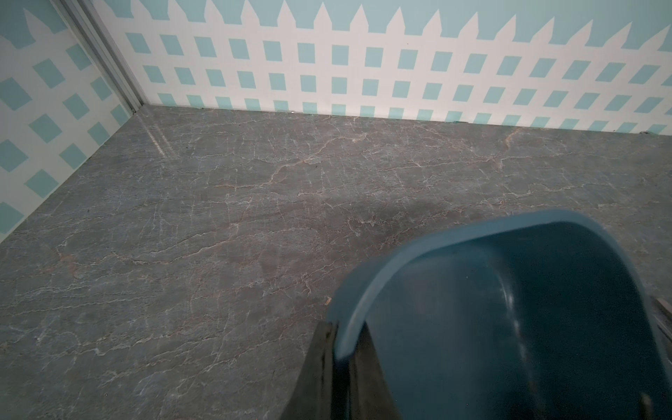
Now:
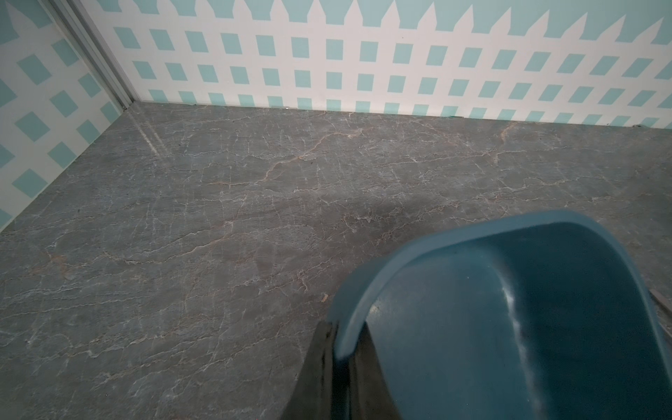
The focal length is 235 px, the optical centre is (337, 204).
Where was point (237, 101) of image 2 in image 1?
[244, 105]
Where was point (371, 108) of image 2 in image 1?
[375, 113]
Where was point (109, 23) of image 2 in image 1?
[121, 28]
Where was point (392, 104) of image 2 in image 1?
[397, 109]
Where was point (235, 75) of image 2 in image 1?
[241, 79]
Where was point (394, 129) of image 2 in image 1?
[399, 134]
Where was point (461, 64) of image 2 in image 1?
[466, 70]
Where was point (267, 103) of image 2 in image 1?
[273, 107]
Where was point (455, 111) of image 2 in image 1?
[459, 117]
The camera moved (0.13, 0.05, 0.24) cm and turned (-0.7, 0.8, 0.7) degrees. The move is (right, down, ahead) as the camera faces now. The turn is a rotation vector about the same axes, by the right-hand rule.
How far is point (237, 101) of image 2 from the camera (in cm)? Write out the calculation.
Match in image 1: (244, 105)
Lens distortion: small
Corrected for the turn = (244, 105) rotated by (0.7, -0.8, -0.7) degrees = (238, 102)
Disparity in x = 238 − 237 = 1 px, too small to triangulate
Estimated depth ≈ 47.7 cm
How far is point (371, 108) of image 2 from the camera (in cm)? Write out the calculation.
Match in image 1: (375, 113)
Lens distortion: small
Corrected for the turn = (375, 113) rotated by (0.7, -0.8, -0.7) degrees = (371, 109)
Disparity in y = 109 − 108 = 1 px, too small to triangulate
Estimated depth ≈ 47.9 cm
